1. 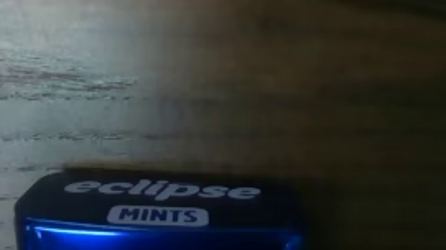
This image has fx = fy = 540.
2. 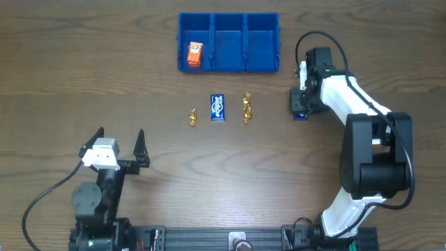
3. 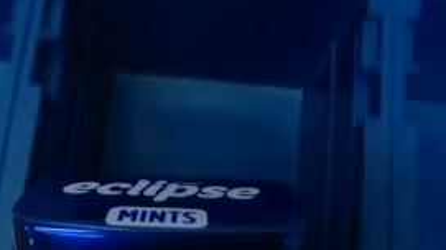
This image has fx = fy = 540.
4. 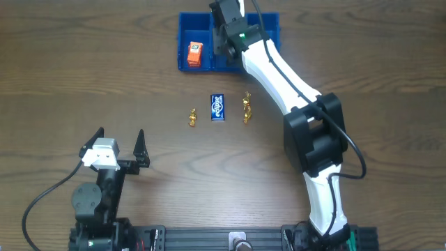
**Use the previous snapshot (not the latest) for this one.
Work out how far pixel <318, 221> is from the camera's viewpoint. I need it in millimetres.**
Maybe 180 mm.

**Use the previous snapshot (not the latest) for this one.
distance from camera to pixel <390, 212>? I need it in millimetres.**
Somewhere near 137 mm.

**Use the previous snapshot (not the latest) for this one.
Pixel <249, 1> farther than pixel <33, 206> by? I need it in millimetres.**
Roughly 101 mm farther from the camera.

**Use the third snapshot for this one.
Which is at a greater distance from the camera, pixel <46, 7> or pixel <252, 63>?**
That's pixel <252, 63>.

